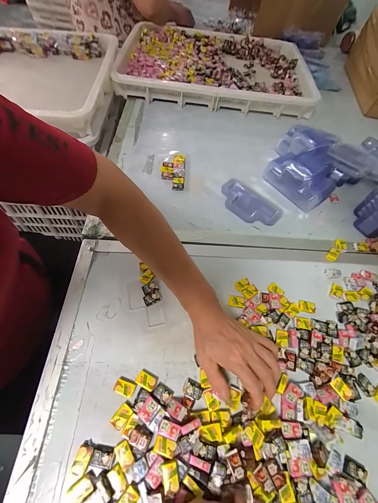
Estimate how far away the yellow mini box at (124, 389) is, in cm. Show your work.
Edges: (115, 383), (134, 391)
Physical size ~ 2.8 cm
Size in pixels = sqrt((134 - 115)**2 + (391 - 383)**2) = 21 px
Focal length ~ 230 px
Distance from the camera = focal length * physical size / size in pixels = 230 * 2.8 / 21 = 30.7 cm
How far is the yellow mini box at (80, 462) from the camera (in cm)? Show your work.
Edges: (88, 444), (75, 476)
Physical size ~ 4.1 cm
Size in pixels = sqrt((88 - 75)**2 + (476 - 444)**2) = 35 px
Distance from the camera = focal length * physical size / size in pixels = 230 * 4.1 / 35 = 26.9 cm
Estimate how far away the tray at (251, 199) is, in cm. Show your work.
Edges: (221, 187), (275, 223)
Physical size ~ 14.2 cm
Size in pixels = sqrt((275 - 221)**2 + (223 - 187)**2) = 65 px
Distance from the camera = focal length * physical size / size in pixels = 230 * 14.2 / 65 = 50.2 cm
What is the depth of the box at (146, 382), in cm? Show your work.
Edges: (137, 375), (156, 386)
Physical size ~ 3.0 cm
Size in pixels = sqrt((156 - 137)**2 + (386 - 375)**2) = 22 px
Distance from the camera = focal length * physical size / size in pixels = 230 * 3.0 / 22 = 31.4 cm
